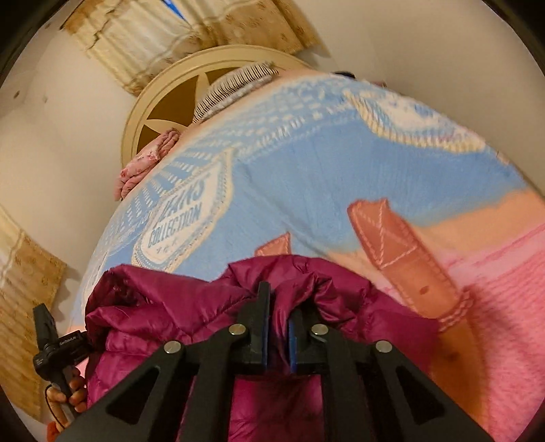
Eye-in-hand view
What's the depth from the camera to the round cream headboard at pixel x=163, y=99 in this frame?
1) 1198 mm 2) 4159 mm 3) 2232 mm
1) 1198 mm
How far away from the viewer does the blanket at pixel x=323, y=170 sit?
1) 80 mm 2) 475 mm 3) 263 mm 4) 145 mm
3) 263 mm
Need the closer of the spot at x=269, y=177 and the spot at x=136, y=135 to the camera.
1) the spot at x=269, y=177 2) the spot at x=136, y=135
1) the spot at x=269, y=177
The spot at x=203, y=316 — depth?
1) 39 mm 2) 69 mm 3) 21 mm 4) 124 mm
4) 124 mm
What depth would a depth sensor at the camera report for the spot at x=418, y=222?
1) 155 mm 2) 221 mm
1) 155 mm
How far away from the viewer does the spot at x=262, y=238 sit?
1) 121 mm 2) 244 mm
2) 244 mm
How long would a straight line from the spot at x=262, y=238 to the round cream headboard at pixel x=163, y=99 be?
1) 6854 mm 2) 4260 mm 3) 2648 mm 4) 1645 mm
4) 1645 mm
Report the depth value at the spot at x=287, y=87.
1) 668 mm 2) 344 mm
1) 668 mm
